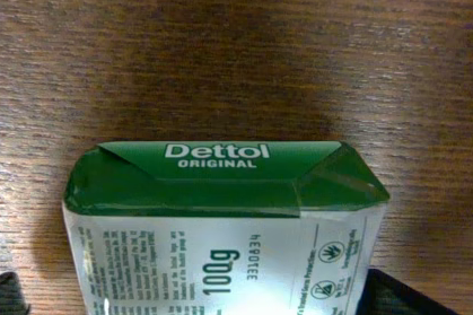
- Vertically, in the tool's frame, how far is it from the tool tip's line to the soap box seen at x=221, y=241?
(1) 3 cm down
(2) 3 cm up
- 2
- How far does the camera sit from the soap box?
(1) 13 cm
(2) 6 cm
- 2
